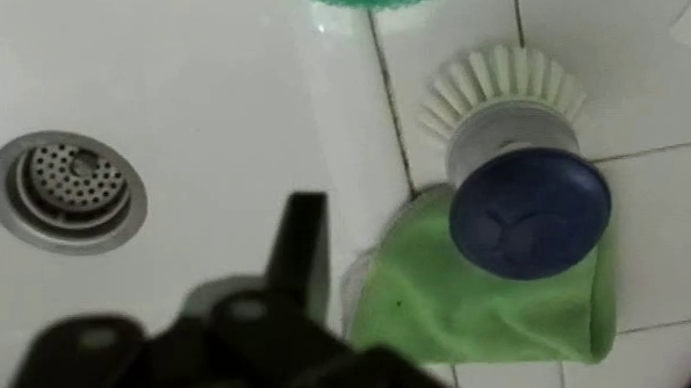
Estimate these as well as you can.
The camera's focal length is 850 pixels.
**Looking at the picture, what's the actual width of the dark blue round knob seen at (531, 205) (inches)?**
About 2.2 in

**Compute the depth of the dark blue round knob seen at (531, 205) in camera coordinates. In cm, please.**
About 28.9 cm

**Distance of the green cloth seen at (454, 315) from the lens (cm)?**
About 39.5 cm

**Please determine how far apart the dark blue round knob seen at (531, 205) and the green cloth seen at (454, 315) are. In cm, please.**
About 12.3 cm

